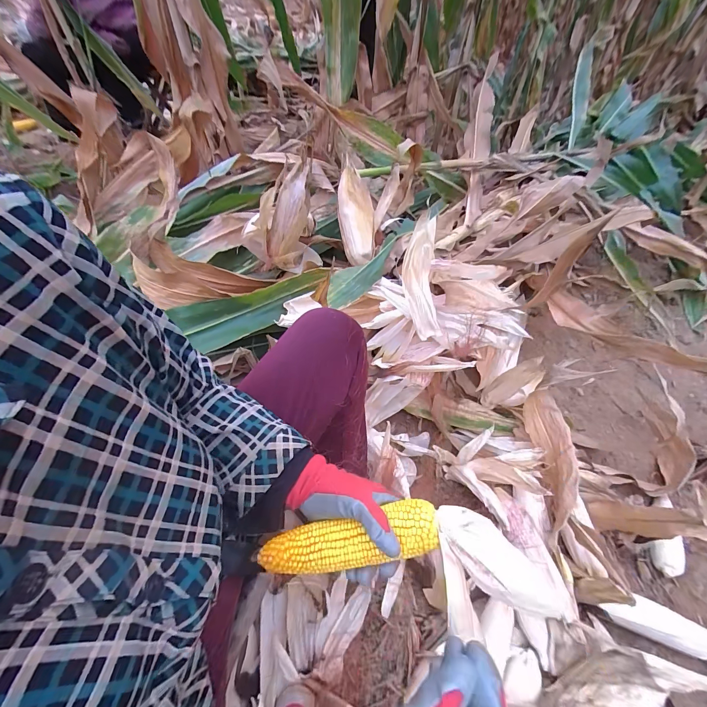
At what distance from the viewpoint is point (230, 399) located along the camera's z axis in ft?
1.304

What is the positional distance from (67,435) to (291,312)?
0.525 m

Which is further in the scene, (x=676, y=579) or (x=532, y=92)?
(x=532, y=92)

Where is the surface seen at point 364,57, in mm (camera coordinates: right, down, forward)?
(37, -1001, 1052)

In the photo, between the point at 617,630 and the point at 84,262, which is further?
the point at 617,630

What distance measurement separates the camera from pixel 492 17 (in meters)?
1.085

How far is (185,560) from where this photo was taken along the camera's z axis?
0.829ft

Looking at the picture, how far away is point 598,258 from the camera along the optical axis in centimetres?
140.0

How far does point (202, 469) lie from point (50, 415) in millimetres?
136

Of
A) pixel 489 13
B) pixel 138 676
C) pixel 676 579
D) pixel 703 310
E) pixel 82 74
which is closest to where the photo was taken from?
pixel 138 676

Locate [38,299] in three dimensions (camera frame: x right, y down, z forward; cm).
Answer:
(-18.9, -3.3, 18.6)

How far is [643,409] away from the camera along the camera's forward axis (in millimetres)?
892

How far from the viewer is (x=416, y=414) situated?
775 millimetres

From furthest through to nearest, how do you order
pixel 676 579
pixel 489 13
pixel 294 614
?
1. pixel 489 13
2. pixel 676 579
3. pixel 294 614

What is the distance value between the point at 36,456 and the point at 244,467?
204 millimetres

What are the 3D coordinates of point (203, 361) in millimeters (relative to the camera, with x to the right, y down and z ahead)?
(-192, 10, 396)

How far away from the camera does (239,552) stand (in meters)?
0.366

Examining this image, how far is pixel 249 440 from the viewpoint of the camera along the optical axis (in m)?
0.368

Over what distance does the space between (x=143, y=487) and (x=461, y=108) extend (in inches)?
65.28

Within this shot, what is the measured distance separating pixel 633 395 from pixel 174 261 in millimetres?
1367

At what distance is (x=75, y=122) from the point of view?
0.955m

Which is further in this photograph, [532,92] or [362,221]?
[532,92]

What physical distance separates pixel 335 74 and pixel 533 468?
139.4cm
